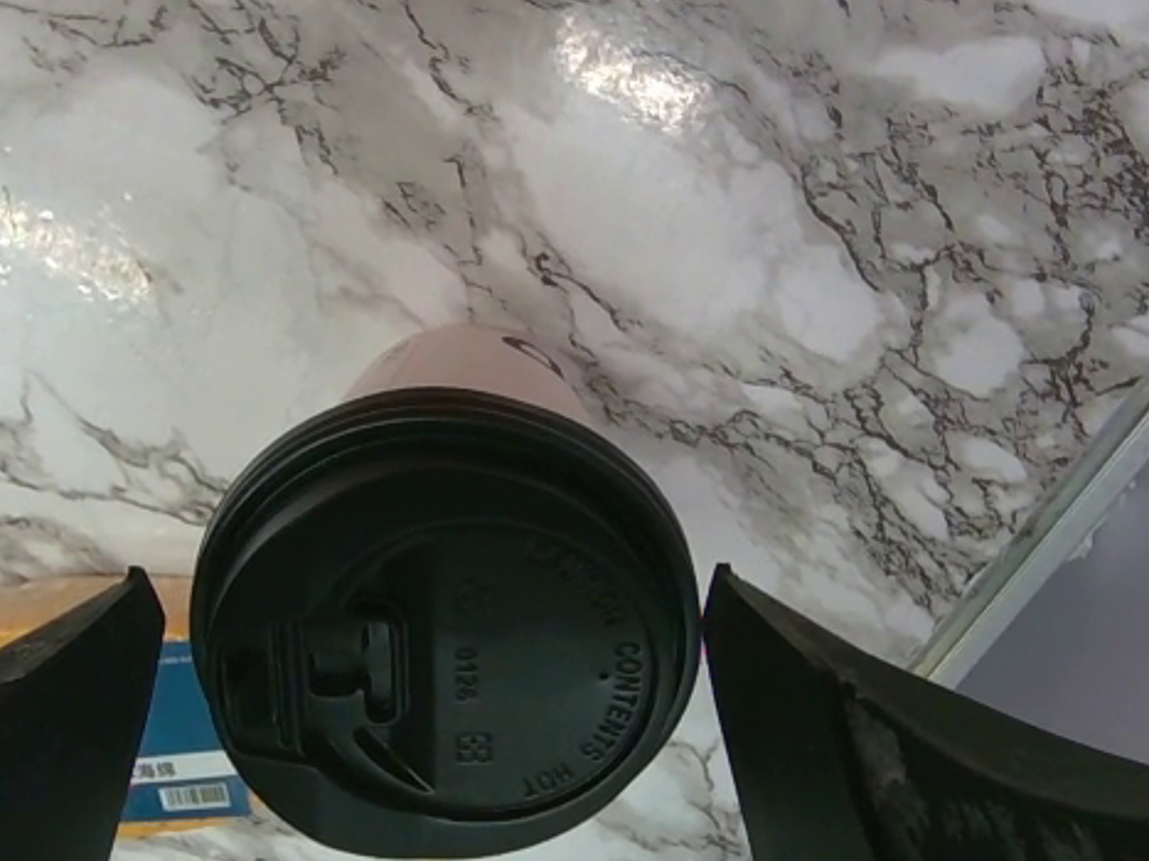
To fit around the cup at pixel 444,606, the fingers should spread 3.0 inches.
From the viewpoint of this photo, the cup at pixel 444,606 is 5.5 inches away.
